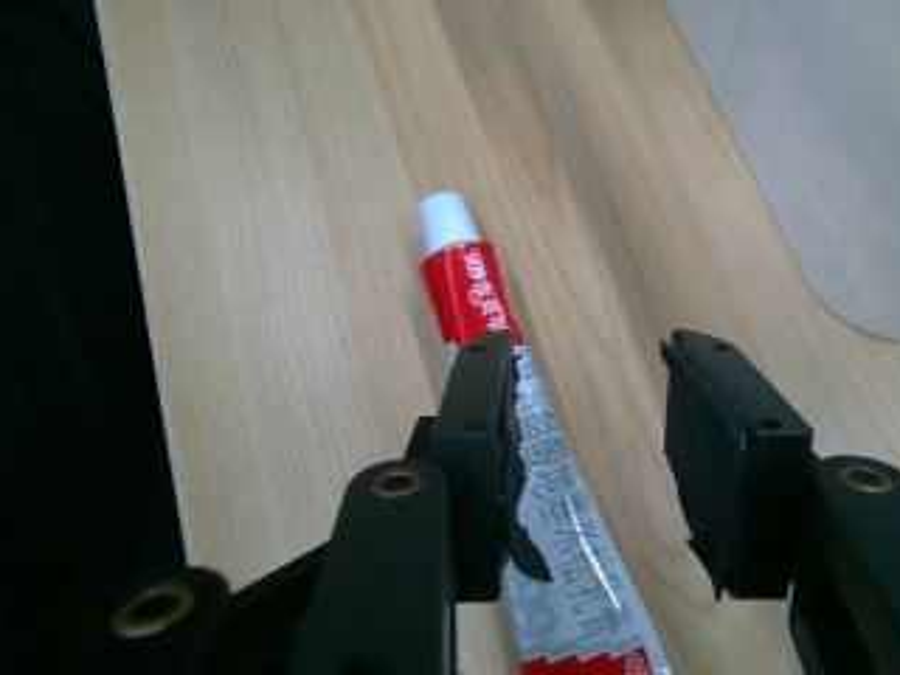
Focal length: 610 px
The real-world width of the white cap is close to 13 mm.
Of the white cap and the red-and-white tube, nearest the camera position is the red-and-white tube.
